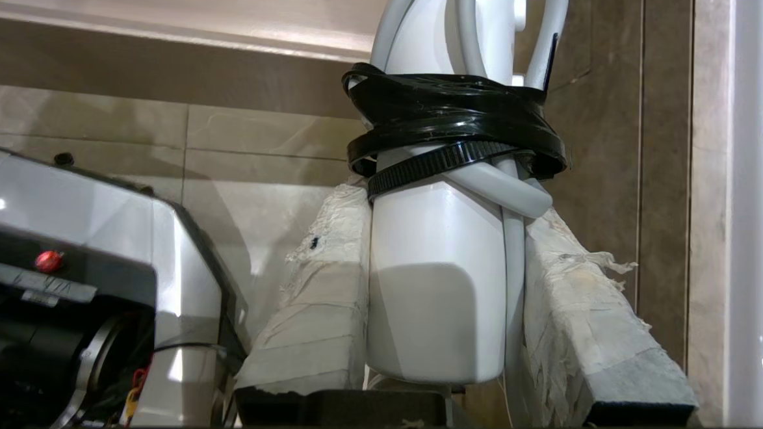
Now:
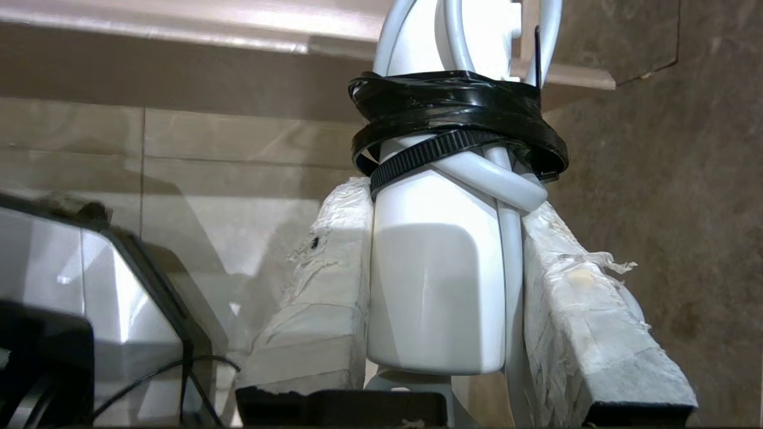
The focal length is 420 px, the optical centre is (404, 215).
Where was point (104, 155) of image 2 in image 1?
[154, 147]
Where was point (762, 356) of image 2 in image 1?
[637, 268]
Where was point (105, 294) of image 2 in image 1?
[167, 248]
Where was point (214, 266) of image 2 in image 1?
[240, 240]
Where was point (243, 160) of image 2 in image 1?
[266, 153]
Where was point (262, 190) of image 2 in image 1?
[281, 178]
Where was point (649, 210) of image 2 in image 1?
[575, 178]
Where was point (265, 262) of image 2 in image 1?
[282, 239]
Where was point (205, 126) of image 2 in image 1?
[235, 124]
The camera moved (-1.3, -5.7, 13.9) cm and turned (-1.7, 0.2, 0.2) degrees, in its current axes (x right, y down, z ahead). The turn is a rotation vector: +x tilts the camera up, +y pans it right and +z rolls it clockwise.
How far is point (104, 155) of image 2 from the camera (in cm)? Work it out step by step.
Match in image 1: (154, 147)
Lens distortion: small
Without the rotation = (154, 147) rotated by (1.7, -0.2, -0.2) degrees = (150, 135)
Disparity in x = 150 − 104 = 46 px
Pixels from centre = 150 − 404 = -254 px
Depth = (focal length × move right − pixels from centre × move ahead) ÷ disparity = (420 × (-1.3) − (-254) × 13.9) ÷ 46 = (-546 − (-3530.6)) ÷ 46 = 2984.6 ÷ 46 = 64.9 cm
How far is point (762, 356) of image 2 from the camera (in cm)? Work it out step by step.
Match in image 1: (637, 268)
Lens distortion: small
Without the rotation = (637, 268) rotated by (1.7, -0.2, -0.2) degrees = (634, 254)
Disparity in x = 634 − 762 = -128 px
Pixels from centre = 634 − 404 = 230 px
Depth = (focal length × move right − pixels from centre × move ahead) ÷ disparity = (420 × (-1.3) − 230 × 13.9) ÷ (-128) = (-546 − 3197) ÷ (-128) = -3743 ÷ (-128) = 29.2 cm
